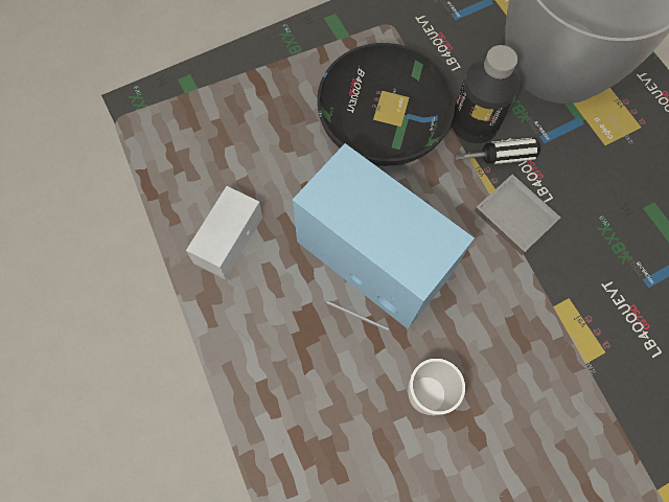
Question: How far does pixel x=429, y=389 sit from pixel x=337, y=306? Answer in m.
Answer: 0.12

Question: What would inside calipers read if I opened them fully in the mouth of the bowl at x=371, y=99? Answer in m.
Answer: 0.14

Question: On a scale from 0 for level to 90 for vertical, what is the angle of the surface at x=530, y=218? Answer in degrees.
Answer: 0

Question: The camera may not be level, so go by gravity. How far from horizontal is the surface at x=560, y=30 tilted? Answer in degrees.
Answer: 90

